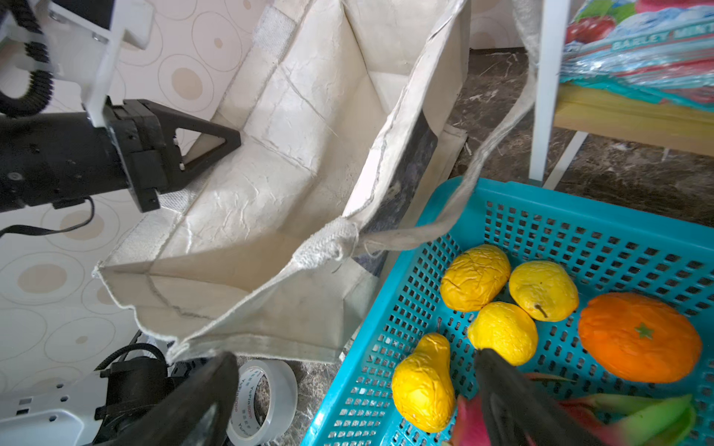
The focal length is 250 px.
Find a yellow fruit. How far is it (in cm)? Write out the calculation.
Position in the image: (422, 387)
Opposite edges: (391, 387), (450, 381)
Span in the image = √((450 − 391)² + (387 − 381)²) = 59 px
True span ≈ 5.8 cm
Distance = focal length × true span ÷ span in the image = 250 × 5.8 ÷ 59 = 24.6 cm
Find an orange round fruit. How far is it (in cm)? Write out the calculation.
Position in the image: (643, 341)
Opposite edges: (627, 380), (651, 298)
Span in the image = √((651 − 627)² + (380 − 298)²) = 85 px
True span ≈ 6.4 cm
Distance = focal length × true span ÷ span in the image = 250 × 6.4 ÷ 85 = 18.8 cm
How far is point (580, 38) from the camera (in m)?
0.17
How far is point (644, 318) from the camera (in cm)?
19.5
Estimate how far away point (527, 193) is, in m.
0.23
